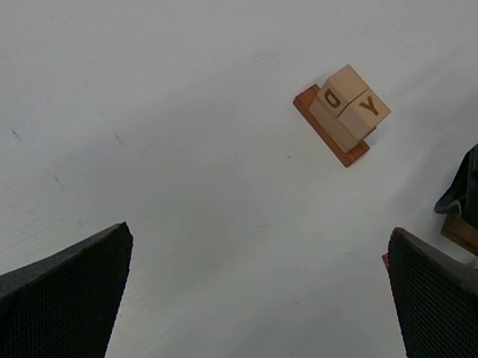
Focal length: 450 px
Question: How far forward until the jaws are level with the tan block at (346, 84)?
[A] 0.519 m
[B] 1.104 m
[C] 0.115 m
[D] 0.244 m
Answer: D

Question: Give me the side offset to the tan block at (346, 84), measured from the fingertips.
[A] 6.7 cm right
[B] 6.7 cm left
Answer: A

